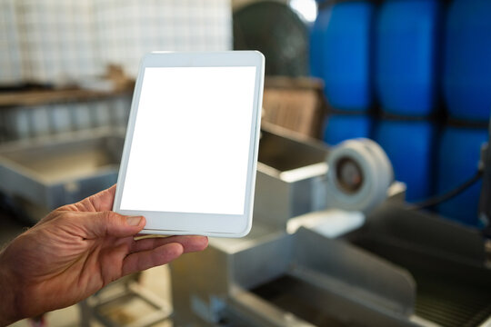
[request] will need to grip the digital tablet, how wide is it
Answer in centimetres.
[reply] approx. 14.1cm
